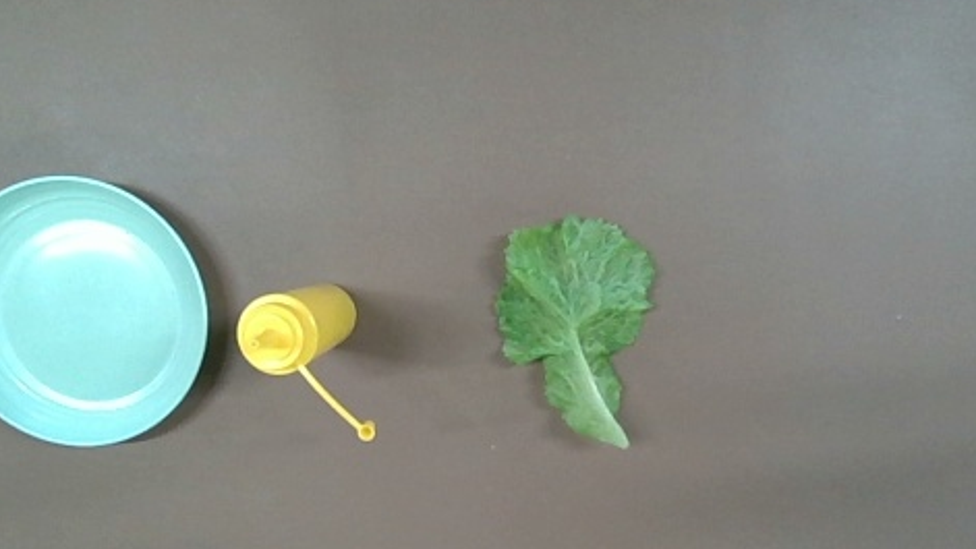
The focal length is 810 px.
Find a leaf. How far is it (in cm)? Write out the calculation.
Location: (575, 295)
Endpoints: (555, 407), (588, 220)
Apparent size = √((588 − 555)² + (407 − 220)²) = 190 px
Actual size ≈ 14.0 cm
Distance from the camera = focal length × actual size ÷ apparent size = 810 × 14.0 ÷ 190 = 59.7 cm
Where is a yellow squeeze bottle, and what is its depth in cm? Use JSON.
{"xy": [284, 330], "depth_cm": 45.7}
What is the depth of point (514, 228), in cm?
59.6
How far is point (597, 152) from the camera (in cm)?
58.5
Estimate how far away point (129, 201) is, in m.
0.571
